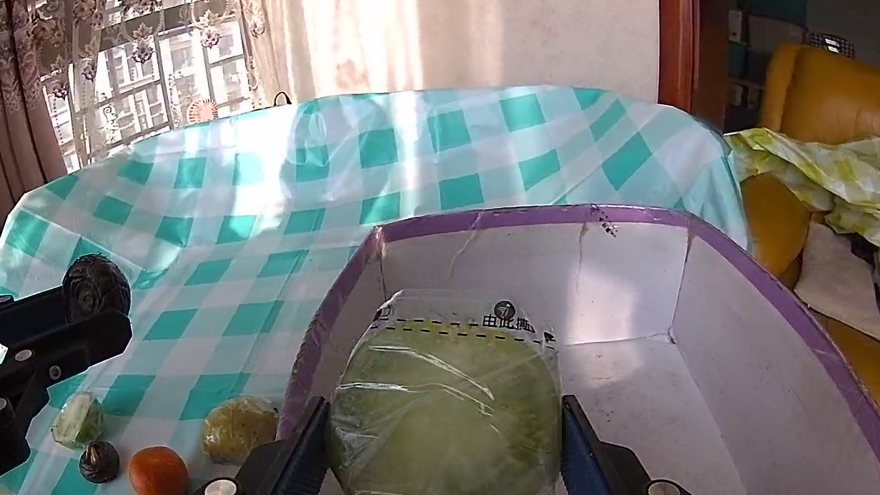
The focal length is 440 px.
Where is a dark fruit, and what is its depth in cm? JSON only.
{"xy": [93, 287], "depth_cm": 13.3}
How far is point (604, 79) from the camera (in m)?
0.735
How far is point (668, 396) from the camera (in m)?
0.292
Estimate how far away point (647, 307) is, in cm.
33.6
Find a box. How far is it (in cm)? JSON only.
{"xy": [689, 358], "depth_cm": 31.1}
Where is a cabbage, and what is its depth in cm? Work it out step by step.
Position in the image: (442, 426)
Edge pixels: (330, 422), (559, 434)
Apparent size = sqrt((559 - 330)^2 + (434 - 422)^2) = 229 px
Real size ≈ 5.8 cm
Depth = focal length * real size / apparent size = 440 * 5.8 / 229 = 11.1 cm
